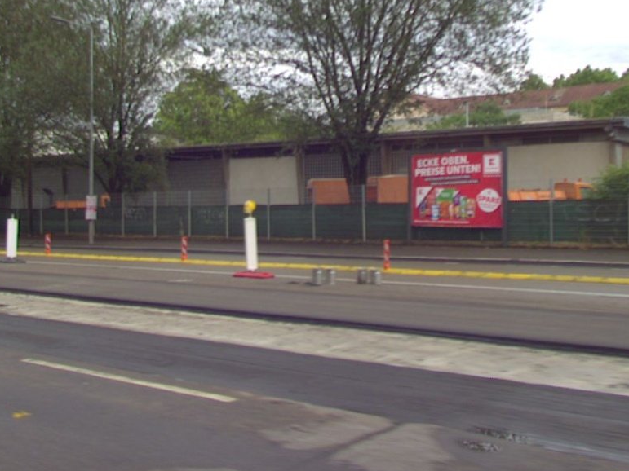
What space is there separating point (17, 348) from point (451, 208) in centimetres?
2121

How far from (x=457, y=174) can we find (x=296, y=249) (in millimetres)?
7992

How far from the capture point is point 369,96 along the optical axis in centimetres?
3312

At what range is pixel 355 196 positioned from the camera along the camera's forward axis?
33.2m

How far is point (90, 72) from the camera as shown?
146 feet

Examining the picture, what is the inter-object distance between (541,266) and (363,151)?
1055 cm

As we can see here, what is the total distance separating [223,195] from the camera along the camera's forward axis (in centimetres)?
5191

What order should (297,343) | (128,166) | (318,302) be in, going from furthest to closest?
1. (128,166)
2. (318,302)
3. (297,343)

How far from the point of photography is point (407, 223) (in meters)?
30.6

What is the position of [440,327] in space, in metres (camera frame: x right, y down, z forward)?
(1.58, 1.14, 10.51)

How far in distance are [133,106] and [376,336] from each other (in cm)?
3122

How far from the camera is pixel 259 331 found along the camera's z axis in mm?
11223

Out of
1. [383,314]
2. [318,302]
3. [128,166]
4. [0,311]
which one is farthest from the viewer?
[128,166]

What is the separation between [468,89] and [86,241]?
22948 millimetres

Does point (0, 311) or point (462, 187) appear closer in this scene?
point (0, 311)

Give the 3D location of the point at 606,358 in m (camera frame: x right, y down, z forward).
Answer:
(3.01, 1.23, 8.65)

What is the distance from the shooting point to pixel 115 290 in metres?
16.3

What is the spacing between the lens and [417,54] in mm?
31035

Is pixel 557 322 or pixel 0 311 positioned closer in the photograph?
pixel 557 322

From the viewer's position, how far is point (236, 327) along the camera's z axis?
11652 millimetres

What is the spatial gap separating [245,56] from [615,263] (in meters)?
16.5

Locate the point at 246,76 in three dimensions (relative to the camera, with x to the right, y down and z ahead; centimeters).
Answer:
(-286, -649, 3377)

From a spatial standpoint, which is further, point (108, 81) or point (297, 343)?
point (108, 81)
